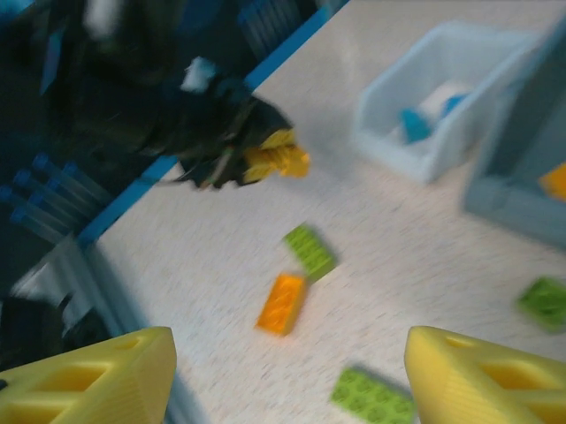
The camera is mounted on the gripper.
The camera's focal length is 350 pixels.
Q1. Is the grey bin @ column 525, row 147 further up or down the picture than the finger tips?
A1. Up

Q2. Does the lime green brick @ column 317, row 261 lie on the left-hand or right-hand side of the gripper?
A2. Right

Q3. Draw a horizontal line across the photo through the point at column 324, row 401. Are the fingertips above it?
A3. Yes

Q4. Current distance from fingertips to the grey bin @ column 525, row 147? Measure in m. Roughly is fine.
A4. 0.38 metres

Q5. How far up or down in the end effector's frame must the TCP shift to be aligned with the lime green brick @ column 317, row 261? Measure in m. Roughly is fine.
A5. 0.14 metres down

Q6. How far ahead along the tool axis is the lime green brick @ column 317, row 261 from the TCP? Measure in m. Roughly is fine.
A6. 0.24 metres

